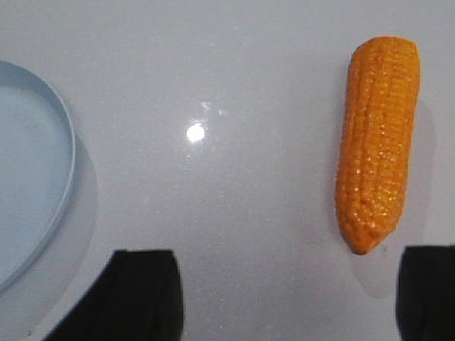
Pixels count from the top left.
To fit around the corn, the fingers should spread 3.7 cm.
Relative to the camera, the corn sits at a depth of 31.9 cm.
